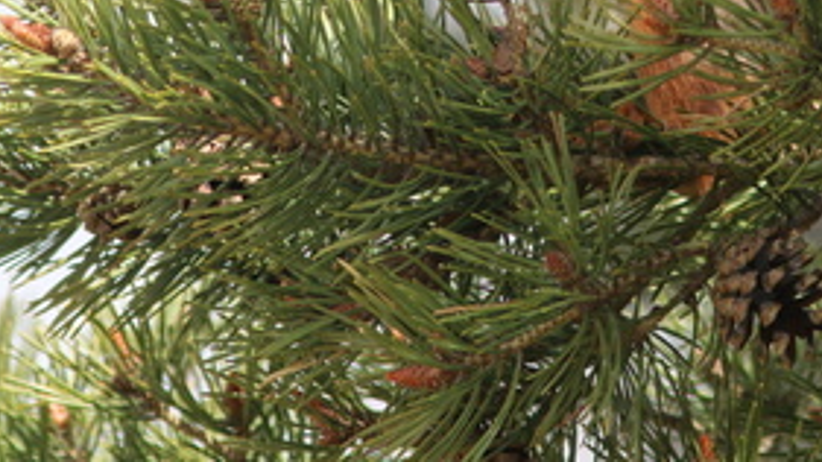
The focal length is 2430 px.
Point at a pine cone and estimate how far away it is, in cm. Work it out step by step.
Pixel: (770, 293)
Edge pixels: (741, 244), (794, 358)
Apparent span = sqrt((794 - 741)^2 + (358 - 244)^2) = 126 px
Actual span: about 4.2 cm
Distance = focal length * actual span / apparent span = 2430 * 4.2 / 126 = 81.0 cm
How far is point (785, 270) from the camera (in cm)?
81.3
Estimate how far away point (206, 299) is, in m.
0.902
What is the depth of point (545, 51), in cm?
85.1
